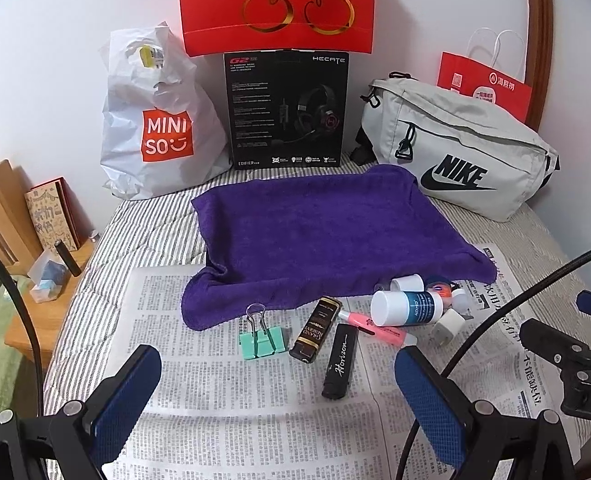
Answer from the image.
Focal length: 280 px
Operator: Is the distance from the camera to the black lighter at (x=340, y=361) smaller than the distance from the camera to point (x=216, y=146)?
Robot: Yes
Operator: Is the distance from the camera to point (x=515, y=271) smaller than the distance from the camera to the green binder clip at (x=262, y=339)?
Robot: No
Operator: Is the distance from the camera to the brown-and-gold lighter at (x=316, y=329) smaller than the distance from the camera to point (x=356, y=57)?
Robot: Yes
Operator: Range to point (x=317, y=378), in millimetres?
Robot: About 237 millimetres.
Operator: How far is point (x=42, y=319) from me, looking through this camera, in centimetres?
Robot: It's about 43.9 centimetres away.
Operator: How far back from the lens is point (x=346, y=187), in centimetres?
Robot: It's roughly 45.1 centimetres from the lens.
